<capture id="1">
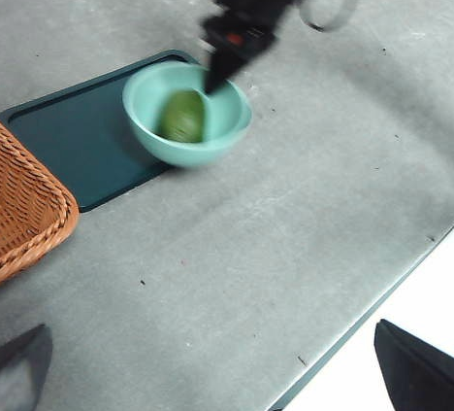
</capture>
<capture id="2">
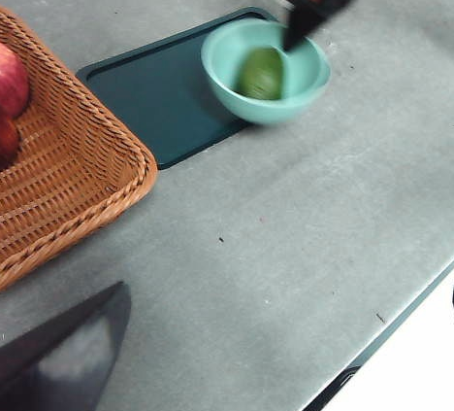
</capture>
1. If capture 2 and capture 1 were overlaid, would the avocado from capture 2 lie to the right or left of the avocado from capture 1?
right
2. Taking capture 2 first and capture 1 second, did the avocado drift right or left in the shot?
left
